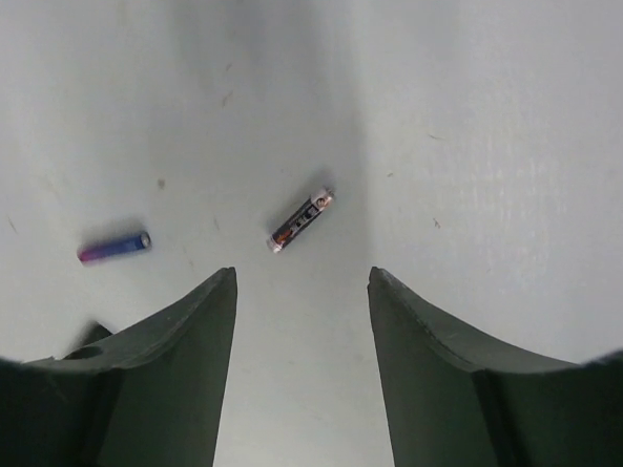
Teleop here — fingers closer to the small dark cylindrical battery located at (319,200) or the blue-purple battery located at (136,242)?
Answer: The small dark cylindrical battery.
